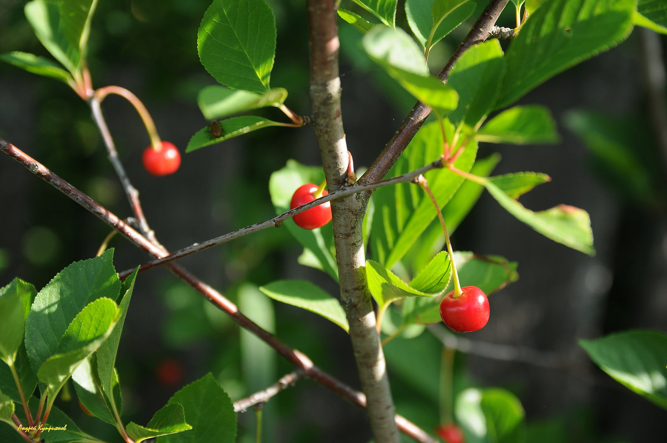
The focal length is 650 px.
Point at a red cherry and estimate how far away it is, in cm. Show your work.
Position in the image: (464, 310)
Opposite edges: (441, 317), (488, 303)
Size in pixels = sqrt((488 - 441)^2 + (317 - 303)^2) = 49 px
Physical size: about 1.6 cm
Depth = focal length * physical size / size in pixels = 650 * 1.6 / 49 = 21.2 cm
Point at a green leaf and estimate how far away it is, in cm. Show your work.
Position in the image: (103, 368)
Opposite edges: (94, 415), (134, 271)
Size in pixels = sqrt((134 - 94)^2 + (415 - 271)^2) = 149 px
Physical size: about 5.1 cm
Depth = focal length * physical size / size in pixels = 650 * 5.1 / 149 = 22.2 cm
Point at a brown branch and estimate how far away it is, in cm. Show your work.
Position in the image: (281, 217)
Opposite edges: (121, 273), (441, 162)
Size in pixels = sqrt((441 - 121)^2 + (273 - 162)^2) = 339 px
Physical size: about 10.3 cm
Depth = focal length * physical size / size in pixels = 650 * 10.3 / 339 = 19.7 cm
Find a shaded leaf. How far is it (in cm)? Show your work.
Position in the image: (66, 303)
Opposite edges: (26, 349), (112, 249)
Size in pixels = sqrt((112 - 26)^2 + (349 - 249)^2) = 132 px
Physical size: about 4.3 cm
Depth = focal length * physical size / size in pixels = 650 * 4.3 / 132 = 21.2 cm
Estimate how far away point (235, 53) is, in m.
0.20
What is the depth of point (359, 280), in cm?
21.2
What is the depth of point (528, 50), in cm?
17.7
